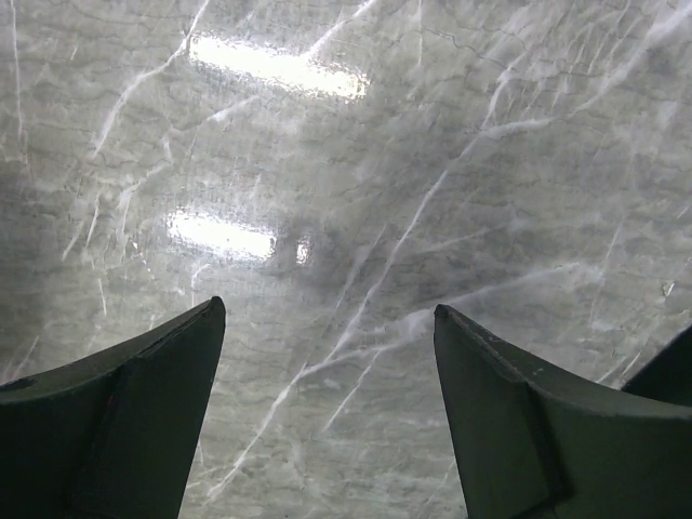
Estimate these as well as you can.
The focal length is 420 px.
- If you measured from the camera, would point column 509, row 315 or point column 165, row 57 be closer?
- Point column 165, row 57.
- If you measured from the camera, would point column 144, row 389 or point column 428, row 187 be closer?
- Point column 144, row 389.
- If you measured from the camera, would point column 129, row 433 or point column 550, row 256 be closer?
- Point column 129, row 433.
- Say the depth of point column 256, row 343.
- 0.219 m.
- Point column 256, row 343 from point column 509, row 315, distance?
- 0.128 m.
